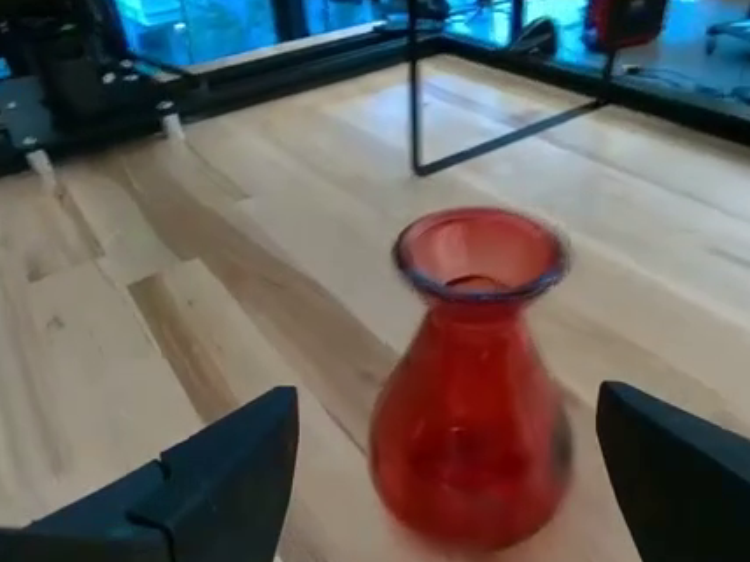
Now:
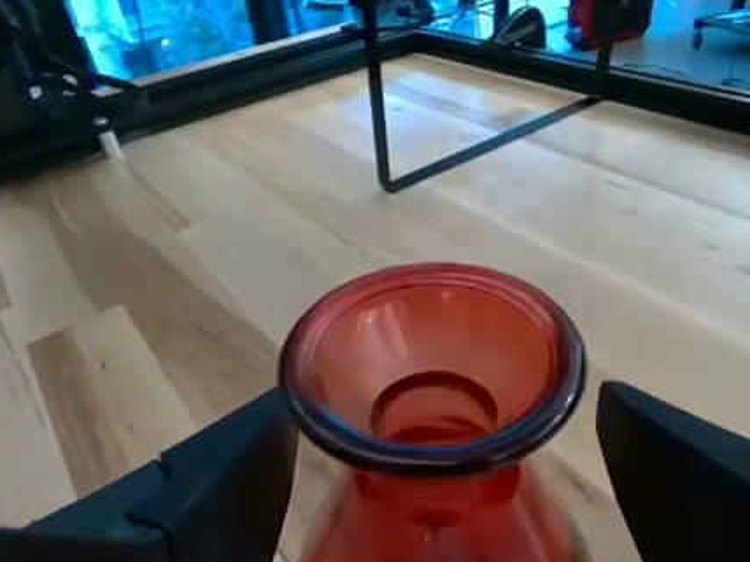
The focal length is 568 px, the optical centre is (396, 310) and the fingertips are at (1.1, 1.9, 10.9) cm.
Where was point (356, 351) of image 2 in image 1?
[433, 258]
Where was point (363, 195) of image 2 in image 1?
[396, 178]
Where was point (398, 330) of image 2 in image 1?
[458, 249]
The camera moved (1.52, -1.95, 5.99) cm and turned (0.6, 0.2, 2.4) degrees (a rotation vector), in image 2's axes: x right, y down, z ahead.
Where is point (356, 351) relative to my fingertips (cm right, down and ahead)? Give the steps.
Same point in image 1: (433, 258)
Lens distortion: small
With the camera's turn undone = (433, 258) rotated by (-0.6, -0.2, -2.4) degrees = (429, 263)
Shift in y = 263 - 351 = -88 px
Pixels from centre = 263 - 310 = -47 px
Depth = (focal length × move down - pixels from centre × move ahead) / shift = (568 × (-1.95) - (-47) × 5.99) / (-88) = (-1107.6 - (-281.53)) / (-88) = -826.07 / (-88) = 9.4 cm
Right of the camera = (x - centre x) × depth / focal length = (356 - 396) × 9.4 / 568 = -0.7 cm
Down from the camera = (y - centre y) × depth / focal length = (351 - 310) × 9.4 / 568 = 0.7 cm
From the fingertips = (right, down, depth) - fingertips = (-0.7, 0.7, 9.4) - (1.1, 1.9, 10.9) = (-1.8, -1.2, -1.5) cm
Between the fingers? maybe
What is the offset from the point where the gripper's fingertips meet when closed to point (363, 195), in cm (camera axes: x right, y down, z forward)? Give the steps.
Same point in image 1: (396, 178)
Lens distortion: small
With the camera's turn undone = (396, 178) rotated by (-0.6, -0.2, -2.4) degrees = (389, 184)
Shift in x = 389 - 363 = 26 px
Pixels from centre = 389 - 396 = -7 px
Depth = (focal length × move right - pixels from centre × move ahead) / shift = (568 × 1.52 - (-7) × 5.99) / 26 = (863.36 - (-41.93)) / 26 = 905.29 / 26 = 34.8 cm
Right of the camera = (x - centre x) × depth / focal length = (363 - 396) × 34.8 / 568 = -2.0 cm
Down from the camera = (y - centre y) × depth / focal length = (195 - 310) × 34.8 / 568 = -7.0 cm
From the fingertips = (right, down, depth) - fingertips = (-2.0, -7.0, 34.8) - (1.1, 1.9, 10.9) = (-3.1, -8.9, 23.9) cm
Between the fingers? no
